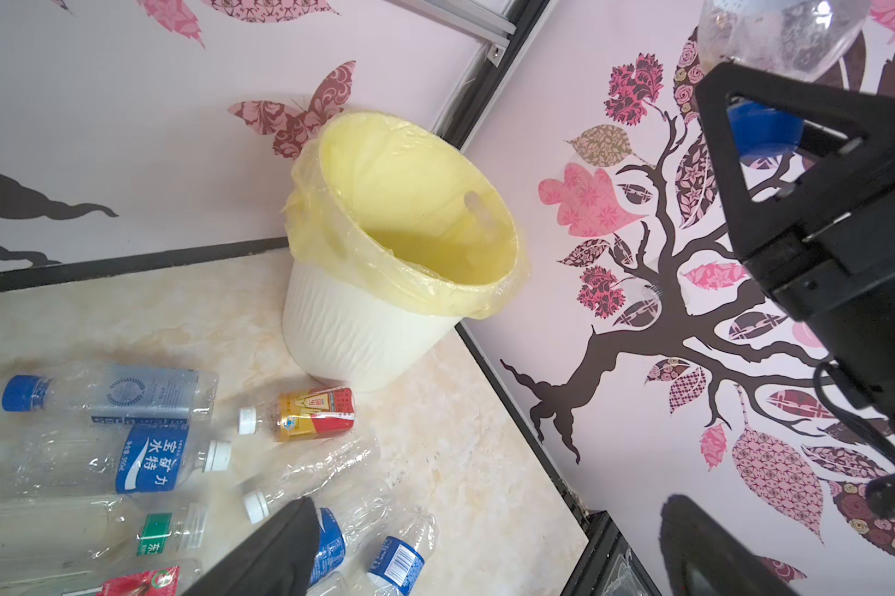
The camera is staying still. Which way should the white cap at (220, 448) move so it's centred from side to side in the photo?
Answer: Right.
To line up sideways with the blue label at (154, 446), should the gripper move to the left or to the right?
Answer: Left.
